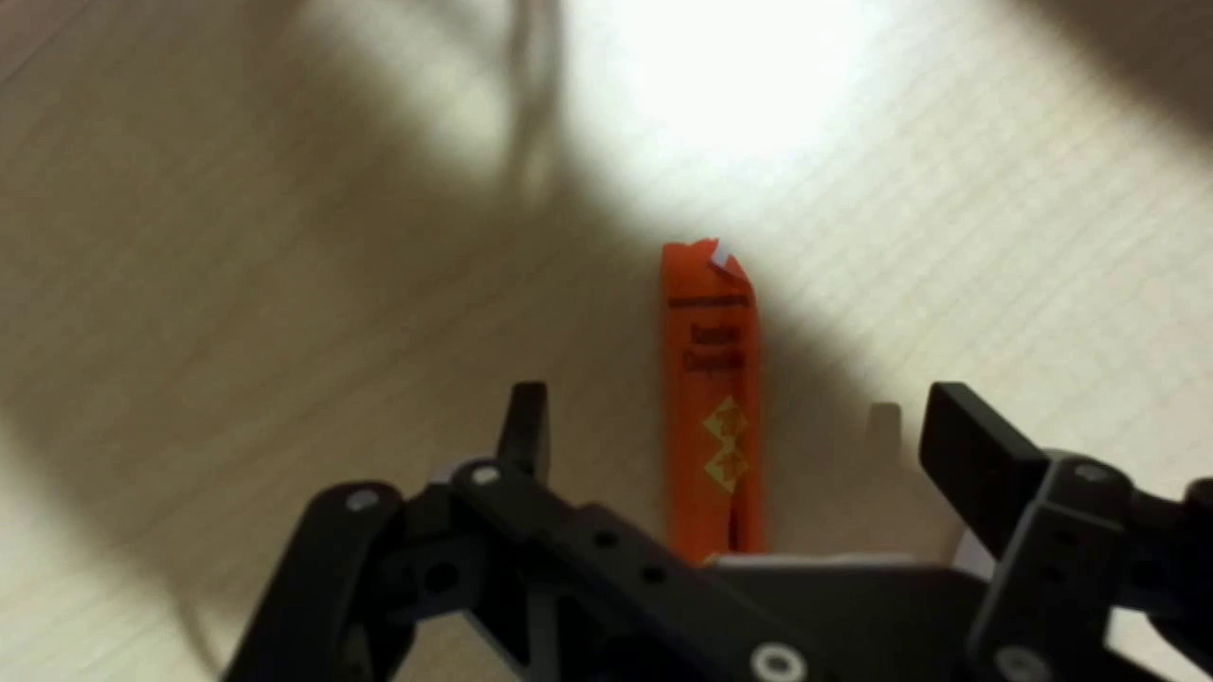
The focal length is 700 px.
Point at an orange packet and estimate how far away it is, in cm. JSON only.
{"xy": [709, 309], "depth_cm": 18.6}
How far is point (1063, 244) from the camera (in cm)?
18.1
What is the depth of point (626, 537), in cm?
9.2
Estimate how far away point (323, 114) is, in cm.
18.9
